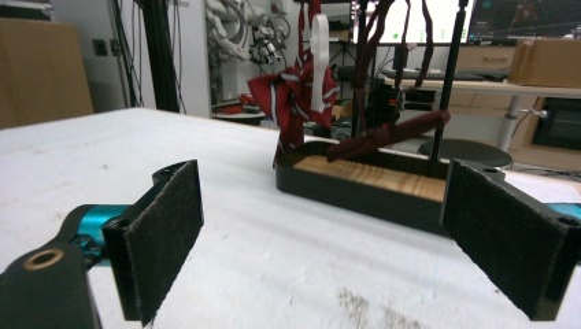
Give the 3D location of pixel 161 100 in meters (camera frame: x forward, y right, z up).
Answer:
(1.416, -0.620, 0.301)

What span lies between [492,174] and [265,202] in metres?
0.219

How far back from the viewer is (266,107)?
0.281 m

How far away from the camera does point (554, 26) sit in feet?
4.417

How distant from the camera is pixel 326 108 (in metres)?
0.360

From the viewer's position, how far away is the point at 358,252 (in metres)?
0.217

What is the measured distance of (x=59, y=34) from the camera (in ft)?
5.235

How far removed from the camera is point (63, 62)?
5.358 feet

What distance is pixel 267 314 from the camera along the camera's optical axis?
166 mm

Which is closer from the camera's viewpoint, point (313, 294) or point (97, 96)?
point (313, 294)

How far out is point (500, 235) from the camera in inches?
2.93

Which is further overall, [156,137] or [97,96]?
[97,96]

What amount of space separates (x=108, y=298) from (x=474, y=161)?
1.115m

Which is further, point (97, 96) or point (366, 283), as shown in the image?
point (97, 96)

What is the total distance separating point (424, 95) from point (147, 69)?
1.607m

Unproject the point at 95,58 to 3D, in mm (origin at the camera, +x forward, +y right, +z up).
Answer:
(2036, -1350, 727)

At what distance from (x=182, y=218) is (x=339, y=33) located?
314.0 cm
